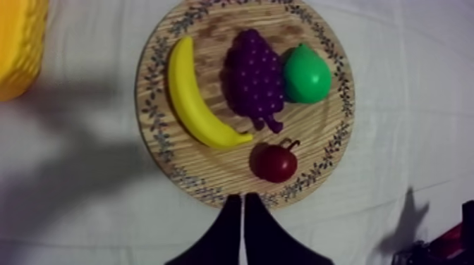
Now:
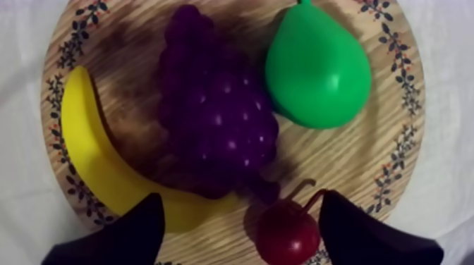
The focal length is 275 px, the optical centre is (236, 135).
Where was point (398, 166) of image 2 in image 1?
[337, 143]
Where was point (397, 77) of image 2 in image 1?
[340, 95]
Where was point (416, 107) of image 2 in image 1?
[349, 113]
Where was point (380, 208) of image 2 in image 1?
[326, 167]
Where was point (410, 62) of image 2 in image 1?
[348, 89]
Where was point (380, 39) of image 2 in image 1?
[334, 74]
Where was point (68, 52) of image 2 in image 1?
[177, 27]
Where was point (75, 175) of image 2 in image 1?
[154, 100]
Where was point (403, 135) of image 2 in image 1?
[341, 126]
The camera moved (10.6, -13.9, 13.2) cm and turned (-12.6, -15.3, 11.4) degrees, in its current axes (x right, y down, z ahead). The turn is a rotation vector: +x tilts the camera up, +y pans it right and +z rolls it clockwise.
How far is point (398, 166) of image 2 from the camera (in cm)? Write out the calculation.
Match in image 1: (337, 143)
Lens distortion: too large to triangulate
Depth ≈ 20.9 cm
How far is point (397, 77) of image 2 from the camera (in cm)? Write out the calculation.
Match in image 1: (340, 95)
Lens distortion: too large to triangulate
Depth ≈ 19.4 cm
